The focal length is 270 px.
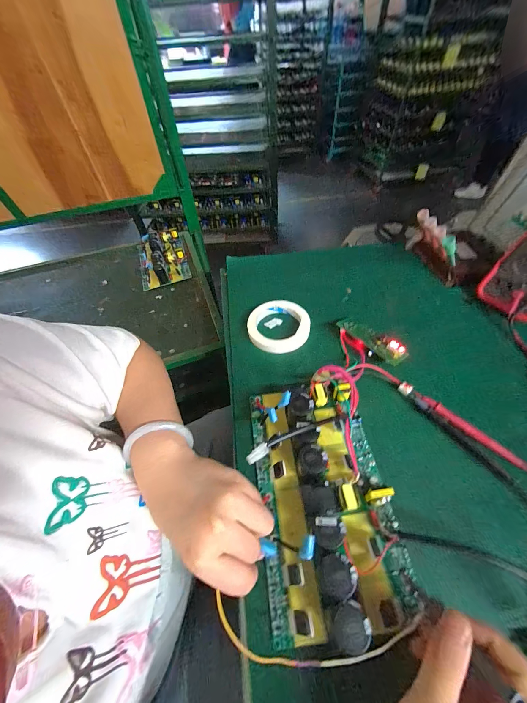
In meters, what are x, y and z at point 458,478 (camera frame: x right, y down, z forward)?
(0.224, 0.145, 0.311)

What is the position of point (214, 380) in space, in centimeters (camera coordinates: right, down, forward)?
(-12.7, 7.3, 68.8)

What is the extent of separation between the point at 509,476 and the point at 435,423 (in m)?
0.084

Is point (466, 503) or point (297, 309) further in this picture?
point (297, 309)

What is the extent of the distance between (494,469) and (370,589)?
0.635 feet

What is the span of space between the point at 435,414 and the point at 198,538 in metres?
0.309

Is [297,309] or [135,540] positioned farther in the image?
[297,309]

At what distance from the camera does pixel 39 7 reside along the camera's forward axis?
17.74 inches

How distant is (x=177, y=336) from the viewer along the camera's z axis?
61.7 centimetres

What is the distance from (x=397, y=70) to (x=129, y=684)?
298.0 centimetres

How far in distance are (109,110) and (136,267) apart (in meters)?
0.354

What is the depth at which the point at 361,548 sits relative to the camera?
0.272 metres

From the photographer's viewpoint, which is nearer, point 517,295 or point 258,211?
point 517,295

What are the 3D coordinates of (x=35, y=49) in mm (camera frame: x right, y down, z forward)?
(-431, -570, 488)

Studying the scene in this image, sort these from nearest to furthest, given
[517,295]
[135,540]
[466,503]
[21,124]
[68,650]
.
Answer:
[68,650] < [135,540] < [466,503] < [517,295] < [21,124]

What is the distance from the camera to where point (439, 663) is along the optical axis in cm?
17.7

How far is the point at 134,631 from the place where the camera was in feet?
0.732

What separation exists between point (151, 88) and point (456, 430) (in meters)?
0.952

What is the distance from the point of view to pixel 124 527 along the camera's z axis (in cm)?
25.2

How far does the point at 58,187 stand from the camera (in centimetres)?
68.4

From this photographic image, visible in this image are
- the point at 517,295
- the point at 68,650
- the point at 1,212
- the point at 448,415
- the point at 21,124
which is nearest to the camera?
the point at 68,650

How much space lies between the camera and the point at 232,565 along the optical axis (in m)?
0.205

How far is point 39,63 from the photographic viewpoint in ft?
1.649
